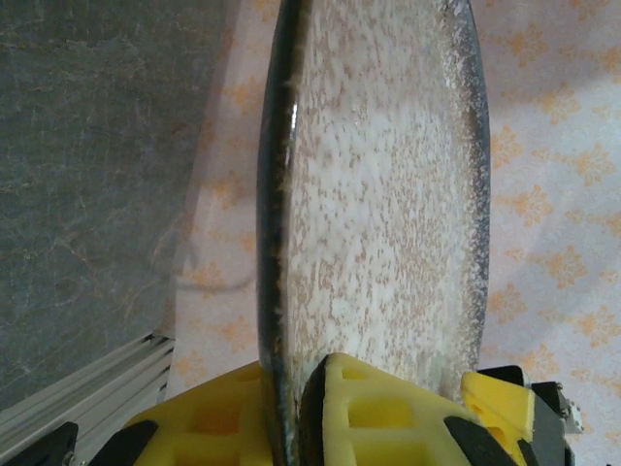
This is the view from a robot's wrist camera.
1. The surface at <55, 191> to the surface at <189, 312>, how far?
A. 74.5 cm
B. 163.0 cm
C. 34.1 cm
C
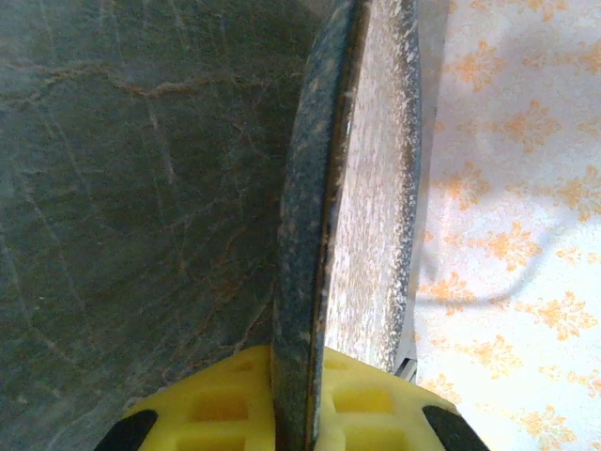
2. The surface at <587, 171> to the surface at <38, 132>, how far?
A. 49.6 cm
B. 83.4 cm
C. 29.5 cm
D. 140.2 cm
A
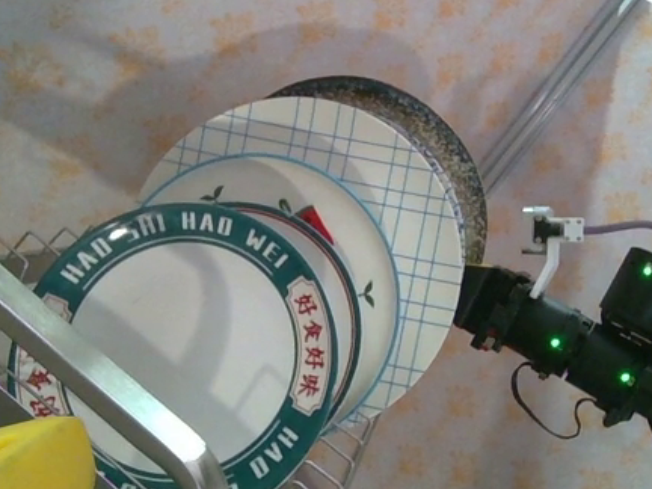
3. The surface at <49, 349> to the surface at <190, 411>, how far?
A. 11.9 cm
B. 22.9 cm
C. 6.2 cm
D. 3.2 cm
A
